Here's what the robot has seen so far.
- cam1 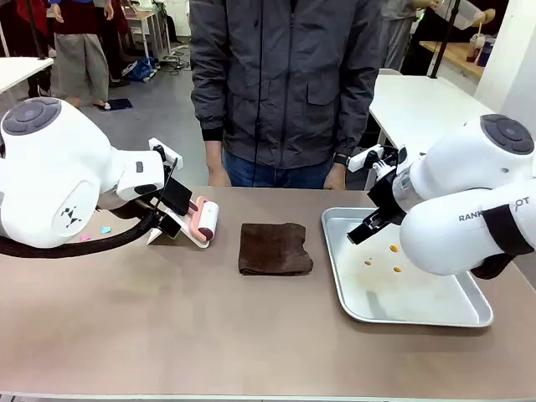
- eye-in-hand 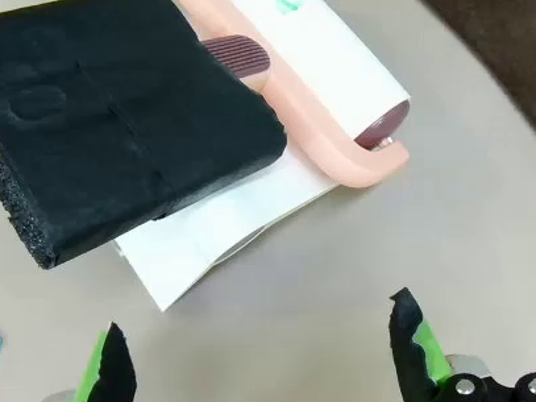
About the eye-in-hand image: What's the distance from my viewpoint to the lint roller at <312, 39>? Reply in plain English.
Seen from the camera, the lint roller at <312, 39> lies at a depth of 7.6 in.

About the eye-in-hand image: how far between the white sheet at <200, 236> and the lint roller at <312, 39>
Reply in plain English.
The lint roller at <312, 39> lies at a distance from the white sheet at <200, 236> of about 3.8 in.

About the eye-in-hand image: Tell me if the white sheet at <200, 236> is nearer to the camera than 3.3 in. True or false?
False.

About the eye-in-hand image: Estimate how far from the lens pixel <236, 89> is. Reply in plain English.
From the lens, pixel <236, 89> is about 6.1 in away.

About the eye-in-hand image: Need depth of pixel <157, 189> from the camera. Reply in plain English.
The distance between the lens and pixel <157, 189> is 4.7 in.

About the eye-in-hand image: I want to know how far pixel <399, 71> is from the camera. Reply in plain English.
Relative to the camera, pixel <399, 71> sits at a depth of 9.8 in.

